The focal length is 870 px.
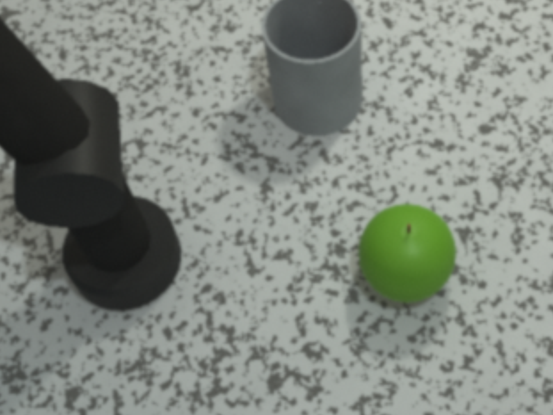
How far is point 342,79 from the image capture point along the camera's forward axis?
699mm

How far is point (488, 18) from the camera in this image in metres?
0.807

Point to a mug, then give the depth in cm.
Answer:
(310, 36), 75.9 cm

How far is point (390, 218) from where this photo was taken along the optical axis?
64.0 centimetres

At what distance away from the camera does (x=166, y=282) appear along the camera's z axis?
69.0 centimetres

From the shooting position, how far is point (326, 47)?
77.0 centimetres

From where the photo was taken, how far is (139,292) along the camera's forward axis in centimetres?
67.3

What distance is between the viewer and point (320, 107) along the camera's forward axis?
72.3 centimetres

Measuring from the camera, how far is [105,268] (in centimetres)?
66.9
